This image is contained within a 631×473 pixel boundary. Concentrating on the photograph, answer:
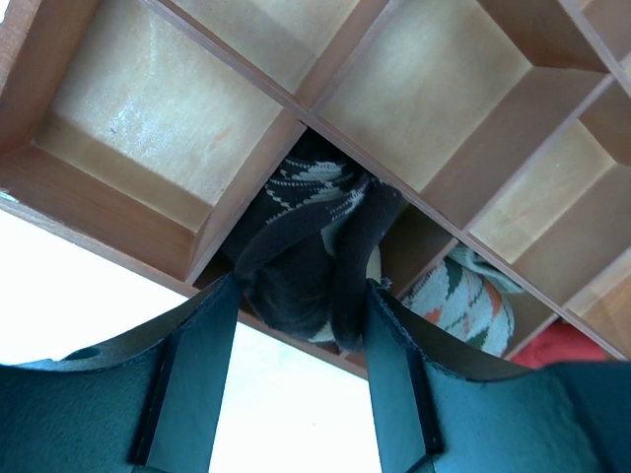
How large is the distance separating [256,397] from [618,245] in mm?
232

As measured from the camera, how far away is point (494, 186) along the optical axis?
0.166 m

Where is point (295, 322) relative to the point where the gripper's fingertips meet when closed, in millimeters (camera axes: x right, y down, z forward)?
(-2, 16, 6)

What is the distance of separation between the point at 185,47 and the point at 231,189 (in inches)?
2.47

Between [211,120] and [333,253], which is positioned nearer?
[333,253]

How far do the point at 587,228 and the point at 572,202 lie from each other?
0.023 metres

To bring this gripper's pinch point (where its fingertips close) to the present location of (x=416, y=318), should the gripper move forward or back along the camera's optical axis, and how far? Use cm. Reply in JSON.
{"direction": "back", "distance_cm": 4.8}

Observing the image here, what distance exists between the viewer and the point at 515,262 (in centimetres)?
23.9

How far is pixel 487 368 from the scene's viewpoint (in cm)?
6.7

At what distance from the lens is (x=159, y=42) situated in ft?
0.521

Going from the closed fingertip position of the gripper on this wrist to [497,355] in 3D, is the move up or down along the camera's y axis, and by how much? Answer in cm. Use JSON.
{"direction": "down", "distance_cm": 4.3}

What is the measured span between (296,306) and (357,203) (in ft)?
0.152

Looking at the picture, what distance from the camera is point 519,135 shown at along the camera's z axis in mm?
169

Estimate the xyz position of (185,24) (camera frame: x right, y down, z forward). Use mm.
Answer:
(-40, -67, 119)

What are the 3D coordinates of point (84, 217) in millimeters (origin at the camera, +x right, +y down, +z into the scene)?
(-92, -9, 154)

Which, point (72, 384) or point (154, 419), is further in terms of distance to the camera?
point (154, 419)

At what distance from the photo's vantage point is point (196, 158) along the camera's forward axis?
18.3 centimetres

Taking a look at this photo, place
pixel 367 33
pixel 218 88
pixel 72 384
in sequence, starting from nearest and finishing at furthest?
1. pixel 72 384
2. pixel 367 33
3. pixel 218 88

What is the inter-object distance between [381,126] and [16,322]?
0.731ft

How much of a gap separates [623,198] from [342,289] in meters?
0.167

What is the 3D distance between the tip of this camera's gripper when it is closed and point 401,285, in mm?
55

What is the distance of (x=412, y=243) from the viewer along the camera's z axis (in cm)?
18.6

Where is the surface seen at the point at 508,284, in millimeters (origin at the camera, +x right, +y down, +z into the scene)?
(107, 25, 211)

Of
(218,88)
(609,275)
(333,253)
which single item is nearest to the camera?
(333,253)

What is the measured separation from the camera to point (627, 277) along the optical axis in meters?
0.255

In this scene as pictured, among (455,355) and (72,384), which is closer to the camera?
(72,384)

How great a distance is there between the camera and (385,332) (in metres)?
0.100
